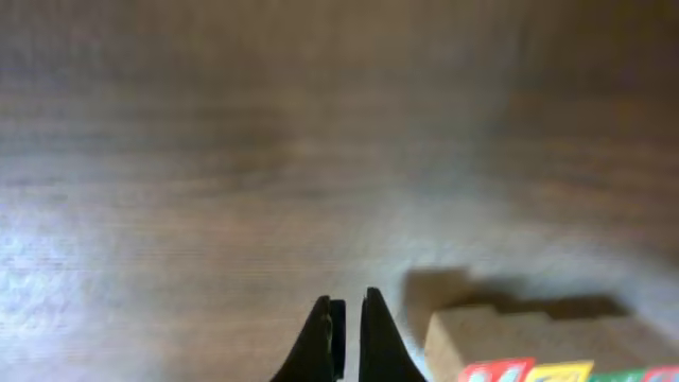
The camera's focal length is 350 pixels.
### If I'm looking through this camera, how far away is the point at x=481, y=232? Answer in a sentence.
The estimated depth of the point at x=481, y=232 from the camera is 14.2 cm.

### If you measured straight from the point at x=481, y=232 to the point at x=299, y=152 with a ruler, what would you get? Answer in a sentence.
A straight line from the point at x=481, y=232 to the point at x=299, y=152 would be 8.2 cm long.

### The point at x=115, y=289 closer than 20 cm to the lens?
Yes

